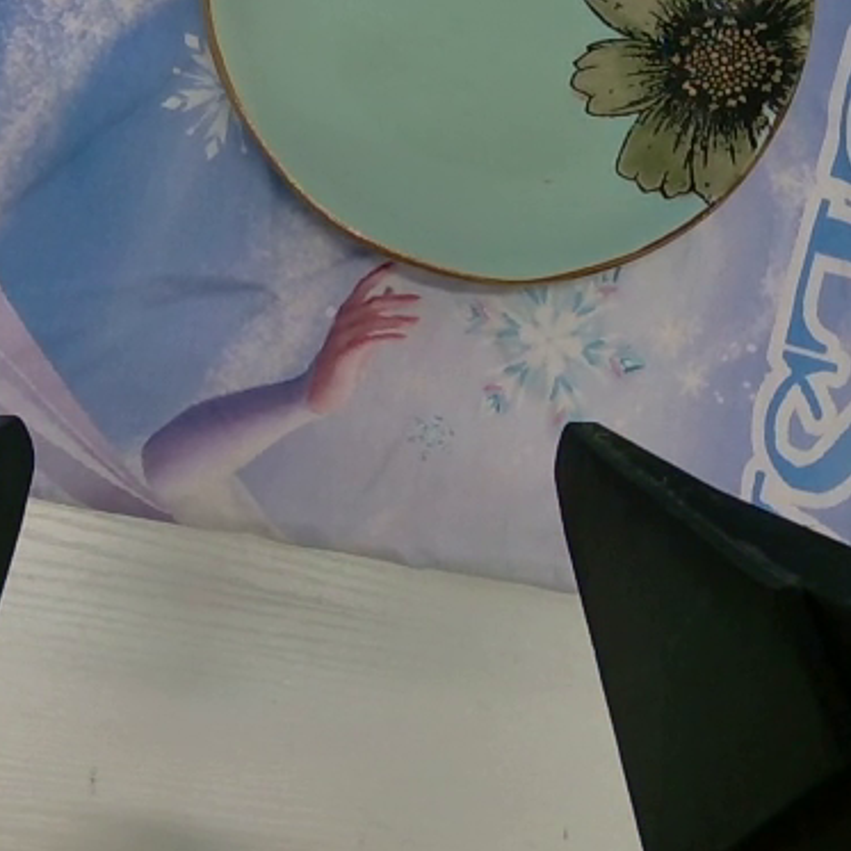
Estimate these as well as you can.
- The plate located at column 496, row 3 — how far ahead of the fingertips along the approach axis? A rough figure will do.
- Approx. 7 in.
- Hey, is the hand aimed at the plate located at column 496, row 3 to within about 1.7 in?
- No.
